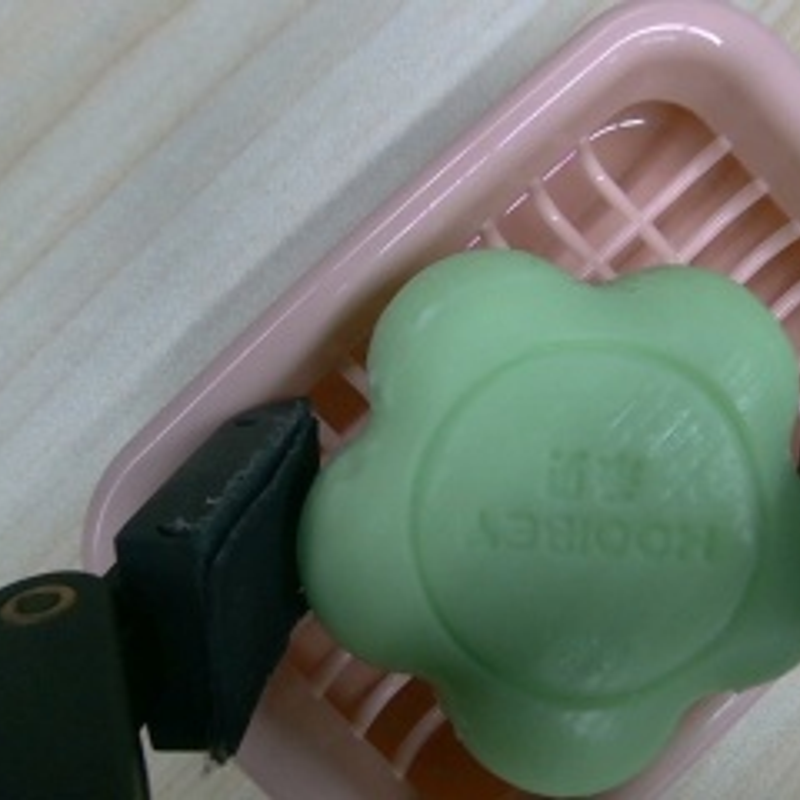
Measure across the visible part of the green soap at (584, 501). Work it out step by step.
Actual size: about 5.2 cm
Endpoints: (376, 326), (781, 668)
Apparent size = sqrt((781 - 376)^2 + (668 - 326)^2) = 530 px
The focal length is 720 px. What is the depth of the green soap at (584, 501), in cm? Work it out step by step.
Distance from the camera = focal length * actual size / apparent size = 720 * 5.2 / 530 = 7.1 cm
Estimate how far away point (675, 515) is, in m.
0.066
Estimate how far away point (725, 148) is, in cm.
11.3
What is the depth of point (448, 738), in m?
0.114
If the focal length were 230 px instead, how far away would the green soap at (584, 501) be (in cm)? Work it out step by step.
Distance from the camera = focal length * actual size / apparent size = 230 * 5.2 / 530 = 2.3 cm
